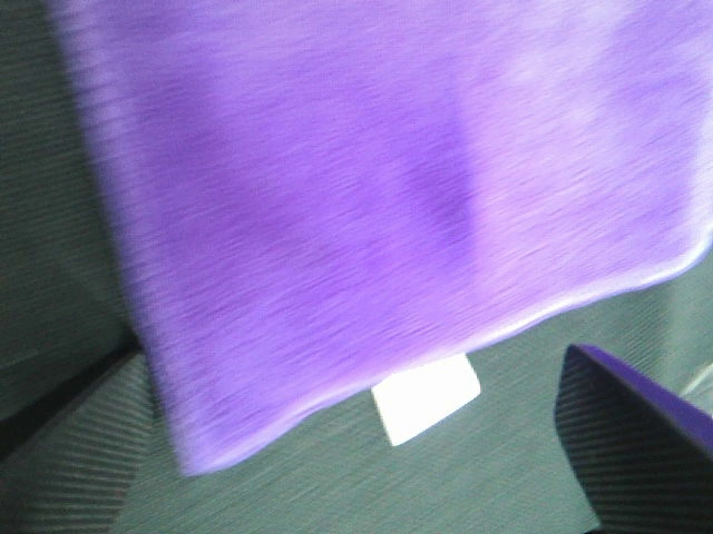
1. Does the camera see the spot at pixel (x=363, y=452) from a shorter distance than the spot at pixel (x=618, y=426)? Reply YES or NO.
NO
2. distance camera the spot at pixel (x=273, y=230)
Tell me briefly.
12.1 centimetres.
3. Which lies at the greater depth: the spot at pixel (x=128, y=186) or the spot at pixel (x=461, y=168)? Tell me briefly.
The farther one is the spot at pixel (x=461, y=168).
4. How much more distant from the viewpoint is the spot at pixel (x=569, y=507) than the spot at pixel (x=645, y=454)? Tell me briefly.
by 12.9 centimetres
